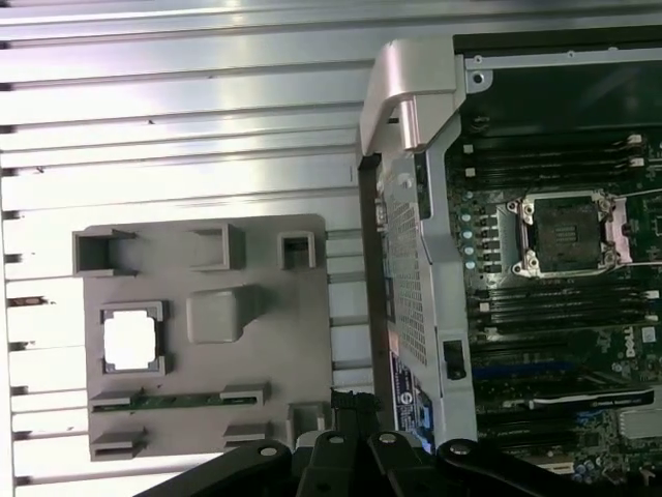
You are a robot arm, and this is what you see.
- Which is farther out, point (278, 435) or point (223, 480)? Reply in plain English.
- Given point (278, 435) and point (223, 480), the farther one from the lens is point (278, 435).
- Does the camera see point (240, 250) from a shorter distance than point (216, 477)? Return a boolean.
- false
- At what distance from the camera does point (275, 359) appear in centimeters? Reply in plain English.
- From where the picture was taken, point (275, 359) is about 36.6 centimeters away.
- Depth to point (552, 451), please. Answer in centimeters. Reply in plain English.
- The range from the camera to point (552, 451) is 35.3 centimeters.
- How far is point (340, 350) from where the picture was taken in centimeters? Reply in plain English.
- Looking through the camera, point (340, 350) is about 37.3 centimeters away.
